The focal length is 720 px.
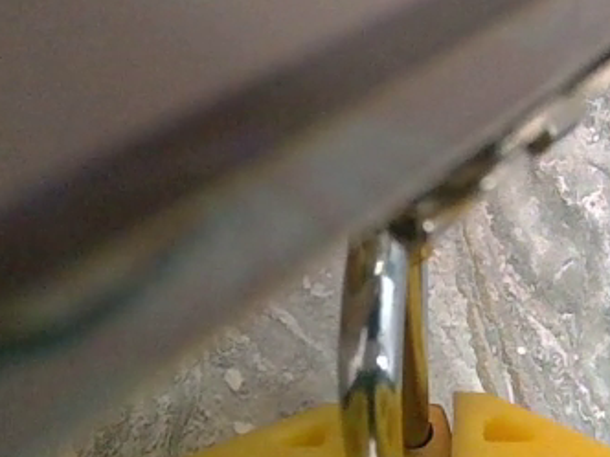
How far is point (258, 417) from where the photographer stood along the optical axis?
0.103m

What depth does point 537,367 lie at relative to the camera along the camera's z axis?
0.421ft

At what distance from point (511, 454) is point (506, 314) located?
56 mm

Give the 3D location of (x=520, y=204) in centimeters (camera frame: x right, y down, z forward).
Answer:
(4.1, -0.4, 13.3)

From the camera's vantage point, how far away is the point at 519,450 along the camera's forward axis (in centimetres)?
7.4

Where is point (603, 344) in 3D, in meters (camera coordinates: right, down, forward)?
(0.058, 0.023, 0.137)

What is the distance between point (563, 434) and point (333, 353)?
40mm

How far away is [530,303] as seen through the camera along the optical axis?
130 millimetres

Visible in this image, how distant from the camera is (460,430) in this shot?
0.261 ft

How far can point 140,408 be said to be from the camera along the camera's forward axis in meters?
0.096

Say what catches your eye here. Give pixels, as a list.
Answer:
- tiny brass padlock (377, 371)

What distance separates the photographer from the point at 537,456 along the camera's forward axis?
0.073 meters

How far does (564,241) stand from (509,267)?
0.016m

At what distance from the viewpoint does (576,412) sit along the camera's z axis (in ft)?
0.430
